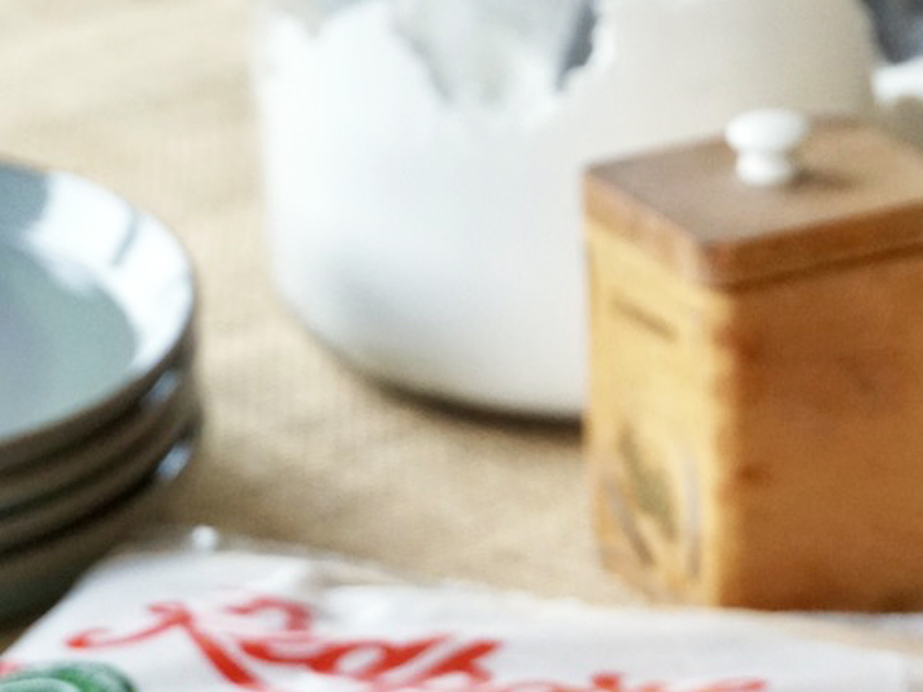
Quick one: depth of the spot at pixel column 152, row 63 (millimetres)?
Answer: About 1441 mm from the camera.
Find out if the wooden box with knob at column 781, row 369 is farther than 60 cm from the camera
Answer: Yes
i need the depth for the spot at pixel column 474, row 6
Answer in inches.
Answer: 44.9 in.
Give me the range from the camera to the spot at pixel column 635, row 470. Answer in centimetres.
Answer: I'd say 111.0 cm.
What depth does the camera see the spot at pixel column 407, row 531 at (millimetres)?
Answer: Somewhere near 1161 mm.
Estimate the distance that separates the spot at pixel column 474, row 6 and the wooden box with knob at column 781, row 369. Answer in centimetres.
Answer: Estimated: 15.2 cm.
